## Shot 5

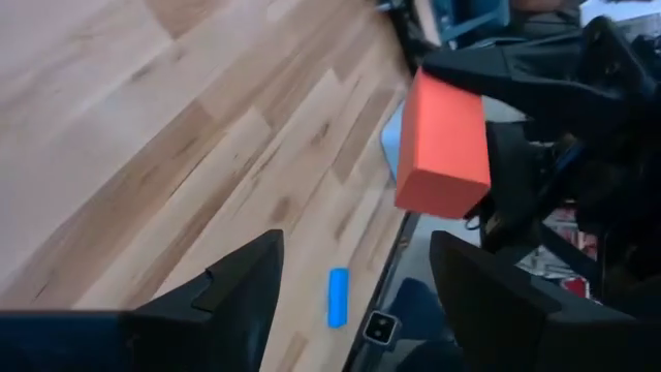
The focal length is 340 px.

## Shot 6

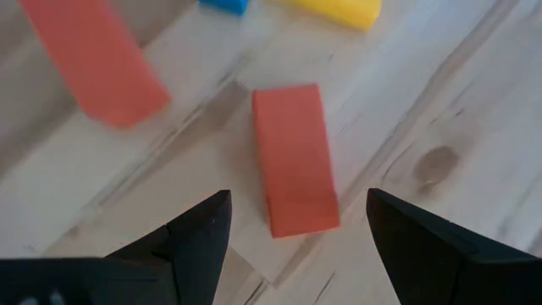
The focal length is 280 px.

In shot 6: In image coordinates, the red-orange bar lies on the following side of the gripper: left.
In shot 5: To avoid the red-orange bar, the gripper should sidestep left.
